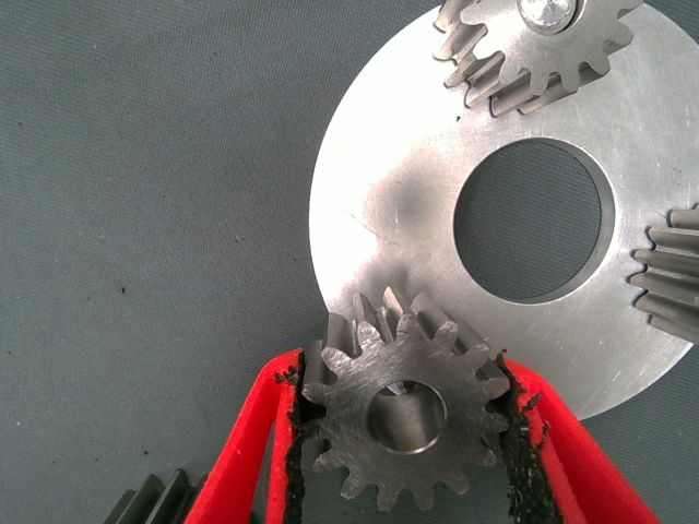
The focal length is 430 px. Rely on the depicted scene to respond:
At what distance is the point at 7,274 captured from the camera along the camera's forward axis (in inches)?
5.26

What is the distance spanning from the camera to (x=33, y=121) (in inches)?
4.97

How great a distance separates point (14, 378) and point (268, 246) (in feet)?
0.31

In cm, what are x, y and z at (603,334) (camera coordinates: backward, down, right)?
(-13.8, 2.2, 8.0)

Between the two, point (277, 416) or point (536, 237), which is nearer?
point (277, 416)

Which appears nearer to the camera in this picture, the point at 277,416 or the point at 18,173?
the point at 277,416

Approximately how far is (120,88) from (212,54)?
1.16 inches

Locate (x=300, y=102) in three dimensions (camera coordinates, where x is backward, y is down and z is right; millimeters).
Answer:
(-129, -50, -17)

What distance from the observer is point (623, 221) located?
132 mm

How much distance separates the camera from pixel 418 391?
0.09m

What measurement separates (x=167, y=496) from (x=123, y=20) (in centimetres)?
14.7

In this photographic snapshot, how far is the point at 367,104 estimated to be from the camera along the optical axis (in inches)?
4.83

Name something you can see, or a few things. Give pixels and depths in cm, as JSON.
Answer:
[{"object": "round steel plate", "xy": [416, 206], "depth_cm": 12.8}]

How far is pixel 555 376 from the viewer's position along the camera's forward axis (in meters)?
0.14

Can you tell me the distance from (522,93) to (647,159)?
5.4 cm

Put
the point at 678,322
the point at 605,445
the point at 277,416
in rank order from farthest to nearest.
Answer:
the point at 605,445 → the point at 678,322 → the point at 277,416

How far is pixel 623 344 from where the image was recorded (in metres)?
0.14

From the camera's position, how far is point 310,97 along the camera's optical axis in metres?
0.13
